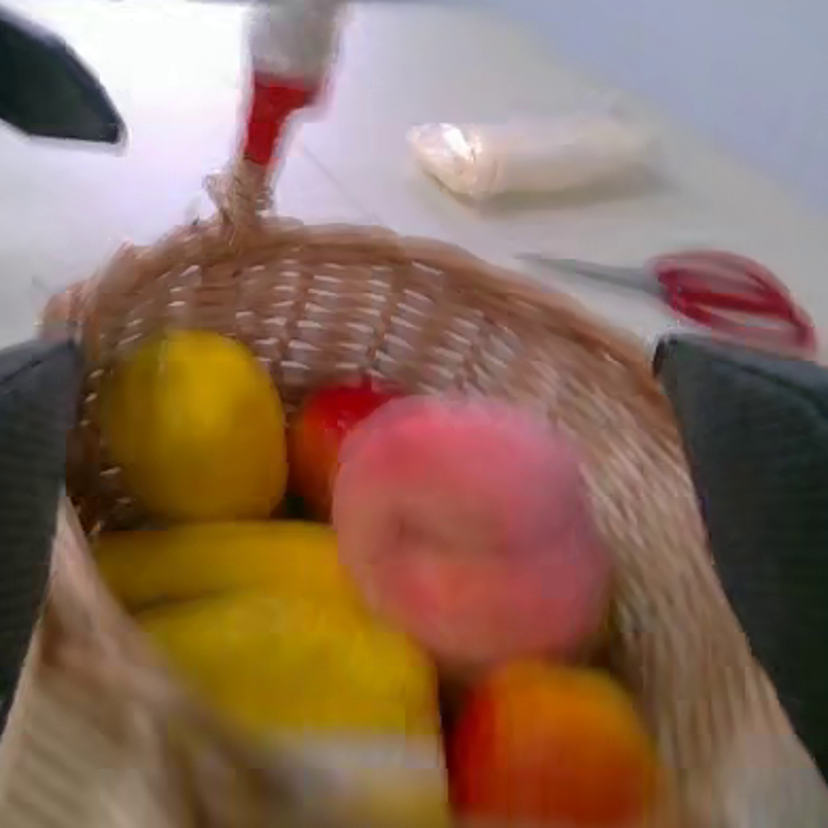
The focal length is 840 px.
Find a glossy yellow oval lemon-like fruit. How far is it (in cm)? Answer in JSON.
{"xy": [192, 412], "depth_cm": 22.8}
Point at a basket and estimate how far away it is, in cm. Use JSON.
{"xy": [113, 752], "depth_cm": 12.9}
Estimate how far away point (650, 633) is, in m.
0.237
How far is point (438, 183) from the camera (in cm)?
53.2
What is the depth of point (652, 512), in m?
0.240
